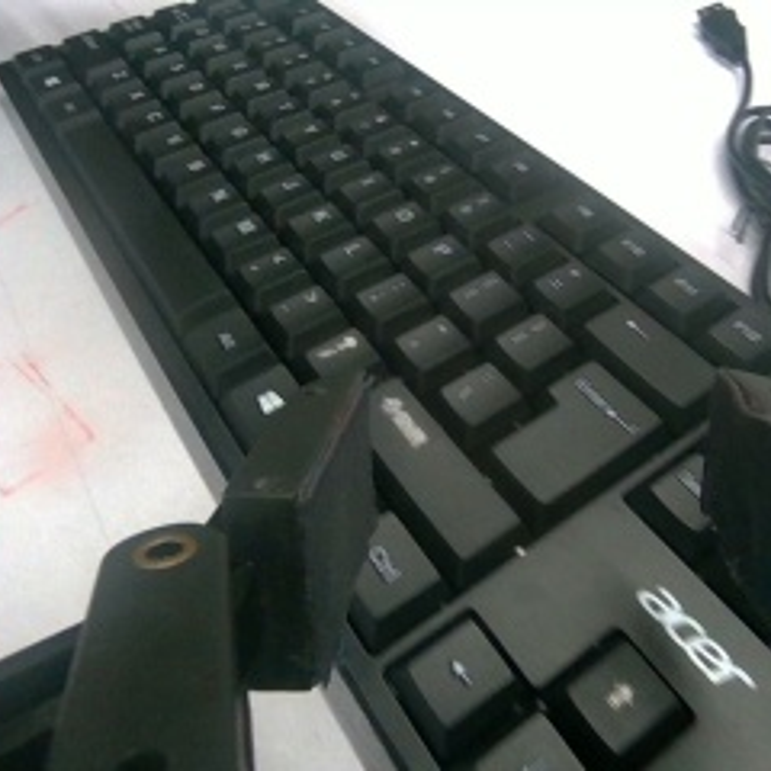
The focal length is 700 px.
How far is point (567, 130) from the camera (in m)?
0.265
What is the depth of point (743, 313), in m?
0.167
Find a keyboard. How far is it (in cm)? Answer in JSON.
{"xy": [338, 232], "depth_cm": 19.1}
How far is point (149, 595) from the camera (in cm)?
6.1
